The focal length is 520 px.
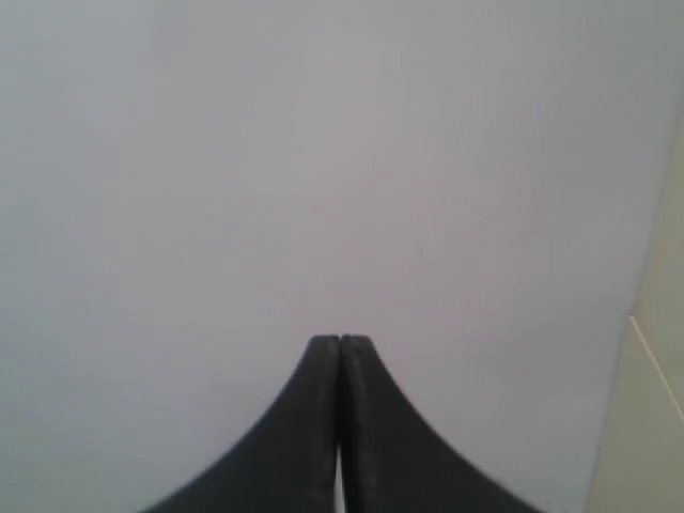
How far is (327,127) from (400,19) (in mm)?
133

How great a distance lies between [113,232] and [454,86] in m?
0.44

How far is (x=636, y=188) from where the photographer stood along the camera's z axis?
0.59m

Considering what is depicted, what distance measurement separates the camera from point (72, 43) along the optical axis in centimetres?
56.6

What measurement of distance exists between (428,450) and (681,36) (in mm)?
598

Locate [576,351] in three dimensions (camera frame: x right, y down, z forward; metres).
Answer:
(0.300, 0.150, 0.672)

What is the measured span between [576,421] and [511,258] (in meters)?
0.27

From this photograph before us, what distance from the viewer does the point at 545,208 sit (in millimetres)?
602

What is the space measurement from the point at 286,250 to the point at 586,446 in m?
0.50

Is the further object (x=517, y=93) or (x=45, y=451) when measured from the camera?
(x=45, y=451)

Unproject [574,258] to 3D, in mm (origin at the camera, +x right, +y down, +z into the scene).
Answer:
(276, 30, 623)

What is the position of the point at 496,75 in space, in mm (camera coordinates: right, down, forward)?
(162, -163, 549)

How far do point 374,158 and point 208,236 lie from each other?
0.22m

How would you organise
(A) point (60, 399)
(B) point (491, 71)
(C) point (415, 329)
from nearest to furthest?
(B) point (491, 71) < (C) point (415, 329) < (A) point (60, 399)

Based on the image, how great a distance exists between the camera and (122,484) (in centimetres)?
81.7

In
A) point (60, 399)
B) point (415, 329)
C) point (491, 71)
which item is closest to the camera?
point (491, 71)

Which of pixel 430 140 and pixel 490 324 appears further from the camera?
pixel 490 324

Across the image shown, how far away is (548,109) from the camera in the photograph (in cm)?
55.9

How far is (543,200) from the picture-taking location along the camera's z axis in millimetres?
598

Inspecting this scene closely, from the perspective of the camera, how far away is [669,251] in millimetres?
570

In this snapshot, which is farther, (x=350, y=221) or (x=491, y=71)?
(x=350, y=221)

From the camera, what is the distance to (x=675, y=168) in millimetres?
566

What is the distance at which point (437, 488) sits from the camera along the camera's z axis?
0.209 ft
